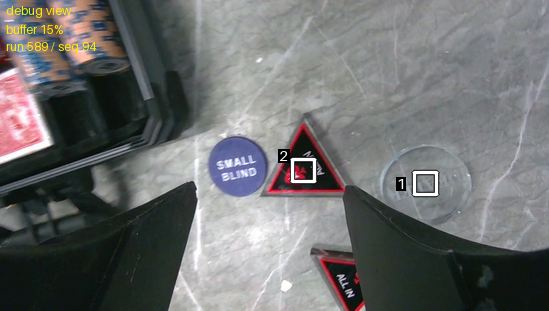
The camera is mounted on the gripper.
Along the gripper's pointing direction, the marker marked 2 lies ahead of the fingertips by 4.3 centimetres.
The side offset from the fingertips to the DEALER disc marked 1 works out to 11.0 centimetres to the right.
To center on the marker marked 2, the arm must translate right.
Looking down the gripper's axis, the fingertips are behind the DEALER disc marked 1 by 3.1 centimetres.
